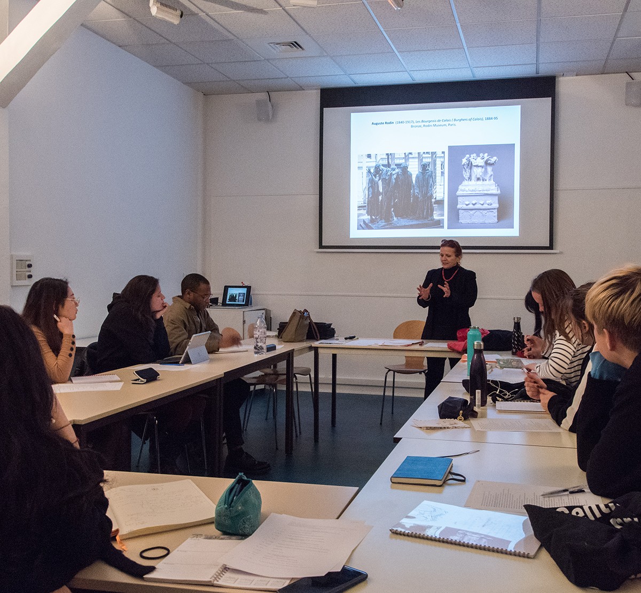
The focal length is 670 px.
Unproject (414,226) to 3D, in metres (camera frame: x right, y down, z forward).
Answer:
(0.97, -0.73, 6.91)

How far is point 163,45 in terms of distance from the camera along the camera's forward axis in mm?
5758

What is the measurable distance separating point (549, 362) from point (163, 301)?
7.19 feet

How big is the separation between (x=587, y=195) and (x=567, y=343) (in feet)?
13.1

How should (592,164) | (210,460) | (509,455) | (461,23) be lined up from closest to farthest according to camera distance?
(509,455) → (210,460) → (461,23) → (592,164)

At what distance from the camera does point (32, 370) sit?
115 cm

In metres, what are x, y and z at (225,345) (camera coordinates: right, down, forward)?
(-0.67, 0.34, 4.73)

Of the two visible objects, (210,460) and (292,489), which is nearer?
(292,489)

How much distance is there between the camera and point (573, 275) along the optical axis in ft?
21.5

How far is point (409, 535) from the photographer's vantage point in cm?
140

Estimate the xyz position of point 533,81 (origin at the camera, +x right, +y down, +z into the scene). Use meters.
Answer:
(2.08, -2.10, 6.54)

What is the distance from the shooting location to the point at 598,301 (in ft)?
5.65

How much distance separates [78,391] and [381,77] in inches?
190

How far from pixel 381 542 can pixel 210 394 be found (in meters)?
2.34

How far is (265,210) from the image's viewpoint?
7352 mm

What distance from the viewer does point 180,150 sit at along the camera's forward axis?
22.9ft

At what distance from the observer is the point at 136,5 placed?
15.9 ft

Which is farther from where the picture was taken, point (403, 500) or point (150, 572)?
point (403, 500)

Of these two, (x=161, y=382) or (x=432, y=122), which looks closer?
(x=161, y=382)

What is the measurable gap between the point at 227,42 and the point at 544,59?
2.81m

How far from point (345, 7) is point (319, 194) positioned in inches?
96.1

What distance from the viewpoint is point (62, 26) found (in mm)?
4121

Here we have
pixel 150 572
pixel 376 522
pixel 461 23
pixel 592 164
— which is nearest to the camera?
pixel 150 572
